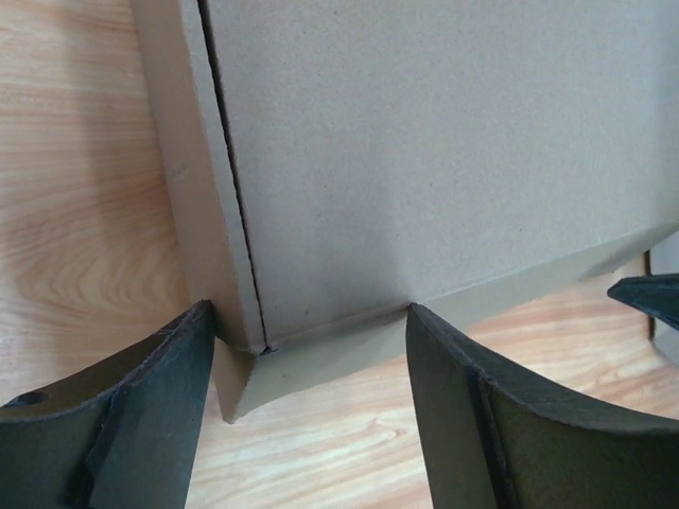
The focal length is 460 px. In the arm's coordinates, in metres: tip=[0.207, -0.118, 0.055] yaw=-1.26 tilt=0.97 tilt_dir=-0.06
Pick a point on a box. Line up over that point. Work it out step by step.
Box: at (430, 153)
Spot straight below the gripper: (310, 312)
Gap right in the image ≈ 0.036 m
Gap up in the image ≈ 0.053 m
Image right, in the arm's axes = (cos(yaw), sin(yaw)) = (cos(-1.26), sin(-1.26)) = (0.306, -0.952)
Image up, in the arm's axes = (-sin(yaw), cos(yaw)) = (0.952, 0.306)
Move = gap right * image right + gap up * image up = 0.036 * (0.306, -0.952) + 0.053 * (0.952, 0.306) = (0.061, -0.018) m
Goal = tip + move = (0.207, -0.118) + (0.061, -0.018) = (0.268, -0.136) m
Distance to move = sqrt(0.061^2 + (-0.018)^2) = 0.064 m
Already lined up (within 0.02 m)? 0.064 >= 0.02, so no
